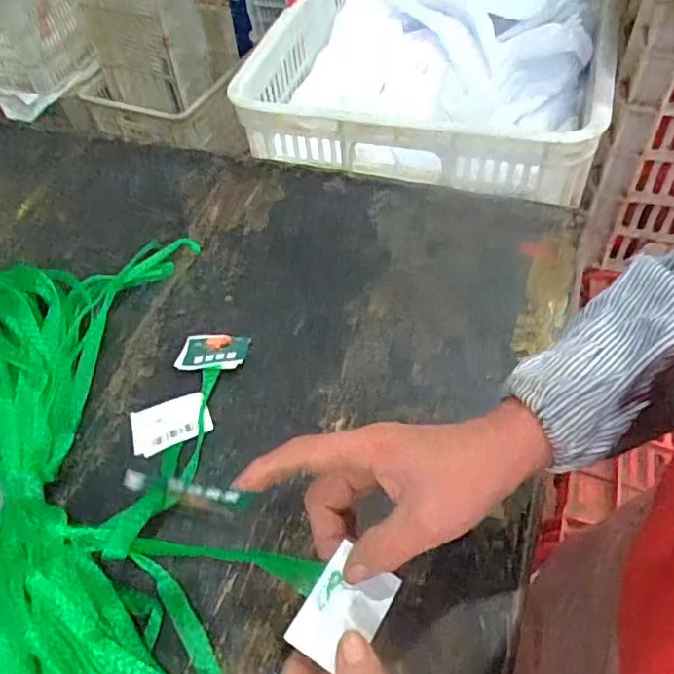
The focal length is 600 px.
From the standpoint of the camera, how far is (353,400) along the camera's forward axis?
51.1cm

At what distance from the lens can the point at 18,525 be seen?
0.417 m

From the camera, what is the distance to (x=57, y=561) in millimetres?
408

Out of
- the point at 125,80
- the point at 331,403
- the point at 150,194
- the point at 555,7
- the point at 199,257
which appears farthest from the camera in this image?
the point at 125,80

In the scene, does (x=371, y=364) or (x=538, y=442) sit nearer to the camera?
(x=538, y=442)

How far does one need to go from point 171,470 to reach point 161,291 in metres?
0.200

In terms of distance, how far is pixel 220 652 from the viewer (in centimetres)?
40.3

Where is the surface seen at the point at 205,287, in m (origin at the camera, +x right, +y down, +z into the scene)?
(-0.132, -0.049, 0.599)

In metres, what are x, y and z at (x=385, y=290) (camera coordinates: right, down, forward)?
(0.045, -0.043, 0.554)

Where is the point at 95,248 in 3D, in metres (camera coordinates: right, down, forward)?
(-0.267, -0.098, 0.661)

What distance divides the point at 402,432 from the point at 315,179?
0.415 meters

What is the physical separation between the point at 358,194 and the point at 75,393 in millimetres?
355

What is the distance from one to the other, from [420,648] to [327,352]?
0.255m

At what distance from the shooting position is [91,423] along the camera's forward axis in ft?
1.704

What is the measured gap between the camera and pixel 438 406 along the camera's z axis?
50.9 cm

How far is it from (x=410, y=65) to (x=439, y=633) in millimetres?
731

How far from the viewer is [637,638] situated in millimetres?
250

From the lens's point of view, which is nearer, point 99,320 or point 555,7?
point 99,320

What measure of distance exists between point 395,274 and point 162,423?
248 millimetres

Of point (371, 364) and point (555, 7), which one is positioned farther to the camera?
point (555, 7)

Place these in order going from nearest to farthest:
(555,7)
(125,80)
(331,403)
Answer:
1. (331,403)
2. (555,7)
3. (125,80)

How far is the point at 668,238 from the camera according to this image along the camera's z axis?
77.5cm

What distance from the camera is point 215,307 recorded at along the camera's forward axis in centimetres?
58.2
